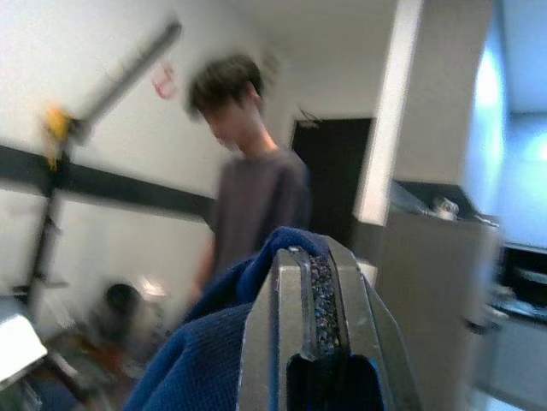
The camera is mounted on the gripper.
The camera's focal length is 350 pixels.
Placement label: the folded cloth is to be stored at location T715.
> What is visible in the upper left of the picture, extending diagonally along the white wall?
It is a dark, blurred arm-like pole with a yellow part near its joint.
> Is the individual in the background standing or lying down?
Standing
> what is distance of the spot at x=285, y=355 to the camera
6.4 centimetres
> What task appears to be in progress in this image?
The gripper appears to be handling a piece of blue fabric.
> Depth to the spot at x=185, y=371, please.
8.7 centimetres
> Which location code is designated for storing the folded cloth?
T715
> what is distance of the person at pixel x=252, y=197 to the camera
97.6 centimetres
